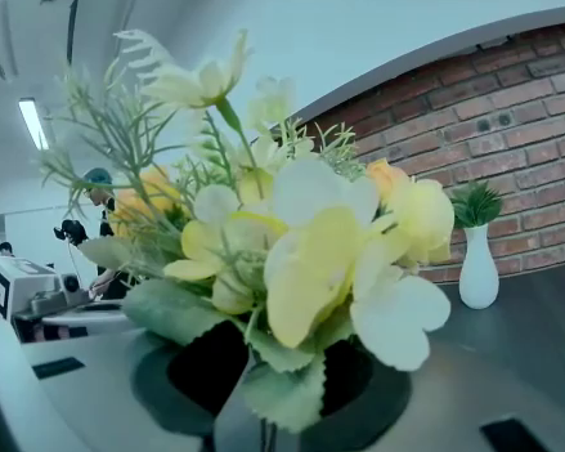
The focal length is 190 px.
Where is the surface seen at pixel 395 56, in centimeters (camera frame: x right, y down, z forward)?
(31.4, -45.3, 37.8)

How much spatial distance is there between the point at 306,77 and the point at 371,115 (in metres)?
0.26

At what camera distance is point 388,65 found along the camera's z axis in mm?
408

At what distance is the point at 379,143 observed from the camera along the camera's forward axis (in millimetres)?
591

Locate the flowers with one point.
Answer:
[299,250]

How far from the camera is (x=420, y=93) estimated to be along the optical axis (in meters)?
0.47

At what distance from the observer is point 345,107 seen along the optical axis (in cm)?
63.0

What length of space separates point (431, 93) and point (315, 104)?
14.93 inches

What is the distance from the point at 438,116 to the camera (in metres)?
0.45

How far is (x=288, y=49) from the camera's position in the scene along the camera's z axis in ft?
1.89

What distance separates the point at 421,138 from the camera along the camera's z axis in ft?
1.65

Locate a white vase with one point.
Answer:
[476, 273]

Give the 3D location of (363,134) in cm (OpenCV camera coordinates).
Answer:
(28.7, -31.7, 61.6)

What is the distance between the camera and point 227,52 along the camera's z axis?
0.76 meters

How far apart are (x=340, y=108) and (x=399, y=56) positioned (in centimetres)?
29.1

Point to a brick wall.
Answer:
(556,133)

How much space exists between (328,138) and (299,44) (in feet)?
1.23
